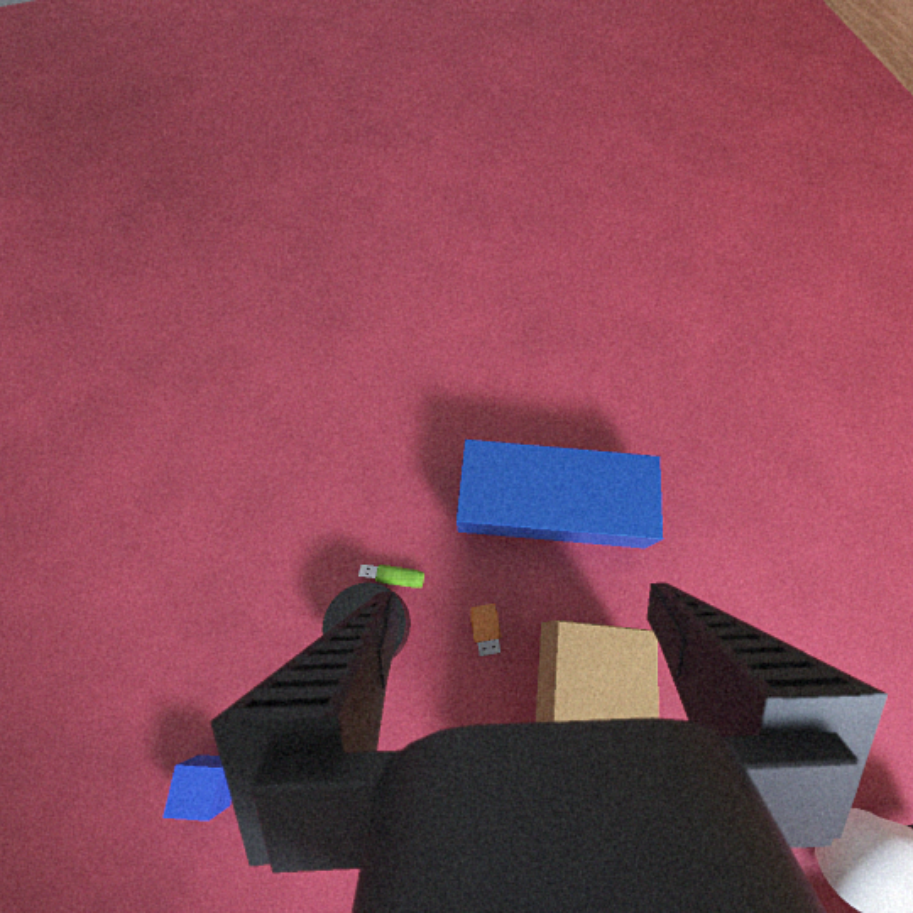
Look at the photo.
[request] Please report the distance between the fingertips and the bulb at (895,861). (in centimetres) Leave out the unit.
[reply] 29.6
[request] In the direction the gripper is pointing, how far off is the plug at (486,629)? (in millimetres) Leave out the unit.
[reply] 159
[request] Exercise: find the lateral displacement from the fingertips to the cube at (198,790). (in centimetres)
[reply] left 17.1
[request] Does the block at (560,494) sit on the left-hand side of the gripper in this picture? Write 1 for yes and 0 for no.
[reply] 0
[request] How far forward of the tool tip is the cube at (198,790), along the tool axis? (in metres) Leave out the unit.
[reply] 0.094
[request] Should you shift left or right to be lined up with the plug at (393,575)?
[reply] left
